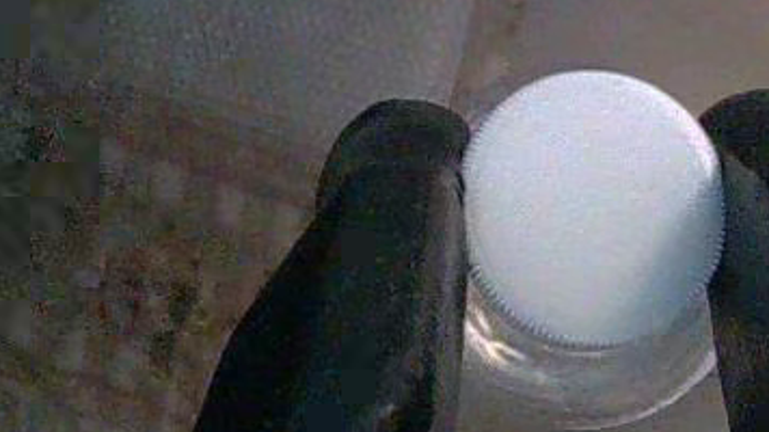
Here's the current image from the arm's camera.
- the white ribbed cap width across (mm): 25
- the white ribbed cap depth from viewpoint (mm): 86
